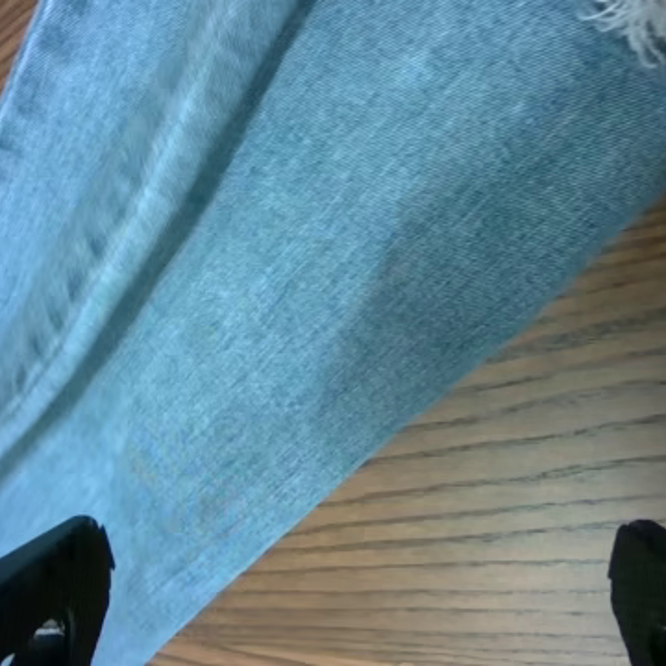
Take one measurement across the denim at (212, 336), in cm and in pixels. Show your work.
True size ~ 17.1 cm
Edge pixels: (2, 99), (340, 481)
Apparent size = sqrt((340 - 2)**2 + (481 - 99)**2) = 510 px
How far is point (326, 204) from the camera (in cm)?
16.5
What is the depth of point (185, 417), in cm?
21.3
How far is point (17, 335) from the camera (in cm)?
23.4
